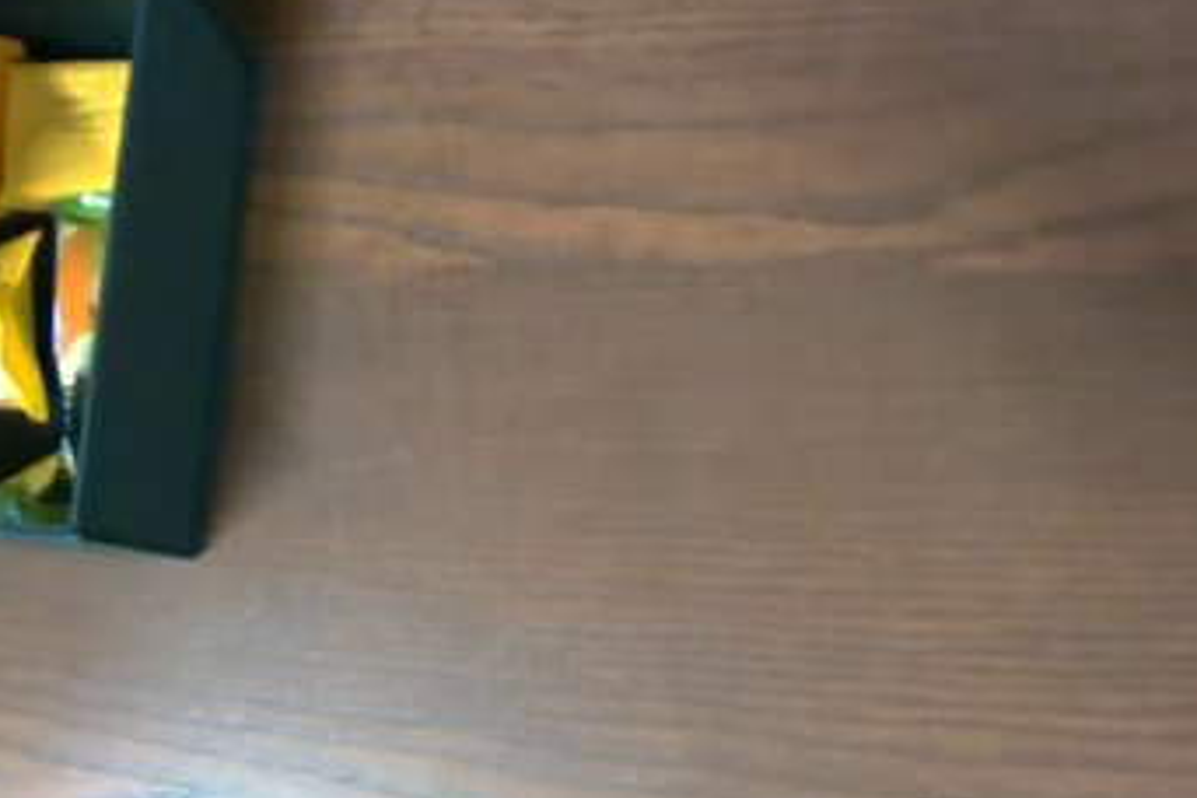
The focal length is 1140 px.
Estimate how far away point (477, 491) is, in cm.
37.0
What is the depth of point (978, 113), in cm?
35.7
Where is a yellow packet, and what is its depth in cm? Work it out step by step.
Location: (54, 127)
Endpoints: (52, 206), (57, 63)
Apparent span = sqrt((57 - 52)^2 + (206 - 63)^2) = 143 px
Actual span ≈ 4.8 cm
Distance from the camera = focal length * actual span / apparent span = 1140 * 4.8 / 143 = 38.3 cm
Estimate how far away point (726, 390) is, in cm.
35.9
